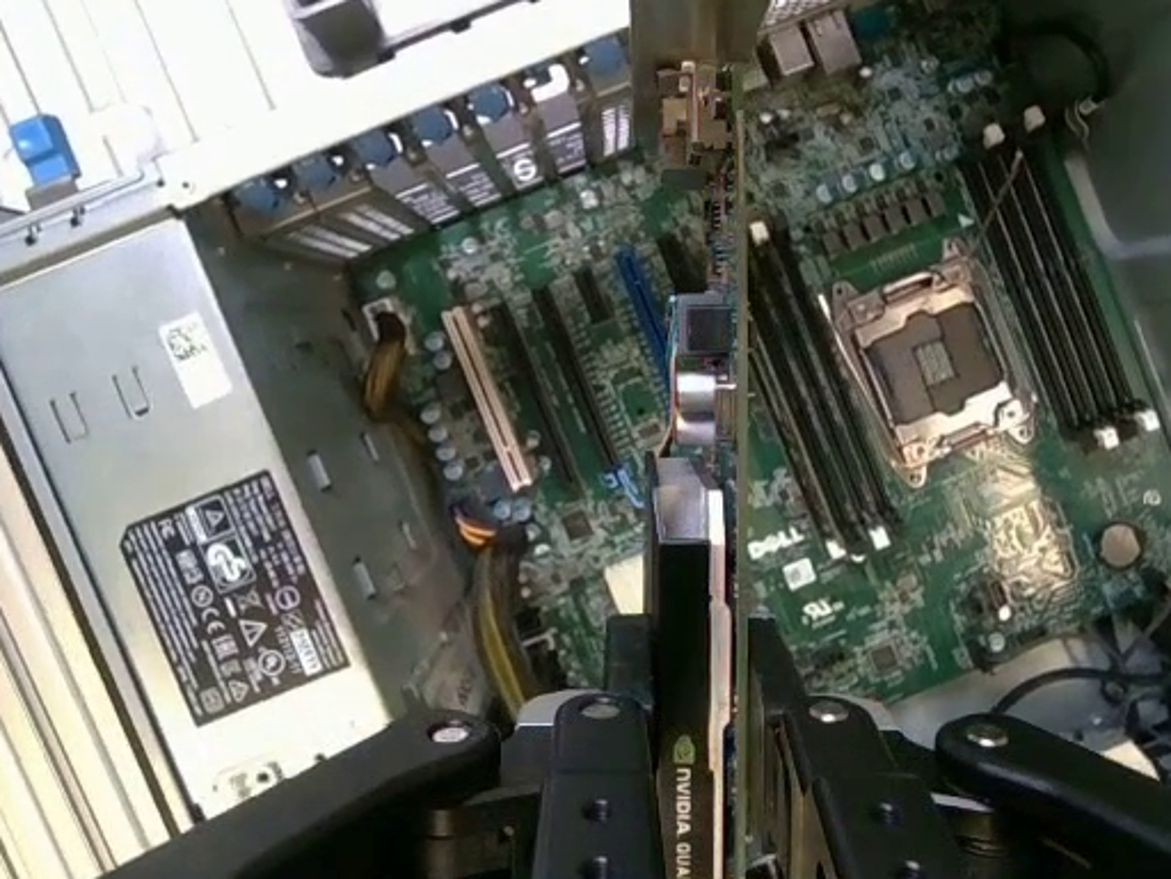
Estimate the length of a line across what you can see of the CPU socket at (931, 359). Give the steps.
Real size ≈ 8.4 cm
Edge pixels: (899, 280), (967, 448)
Size in pixels = √((967 − 899)² + (448 − 280)²) = 181 px
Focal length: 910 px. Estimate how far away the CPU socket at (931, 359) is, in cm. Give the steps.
Distance from the camera = focal length × real size / size in pixels = 910 × 8.4 / 181 = 42.2 cm
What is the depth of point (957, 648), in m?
0.424
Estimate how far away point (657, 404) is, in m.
0.416
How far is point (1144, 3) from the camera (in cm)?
32.7
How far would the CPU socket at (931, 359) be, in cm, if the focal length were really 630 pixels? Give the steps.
Distance from the camera = focal length × real size / size in pixels = 630 × 8.4 / 181 = 29.2 cm
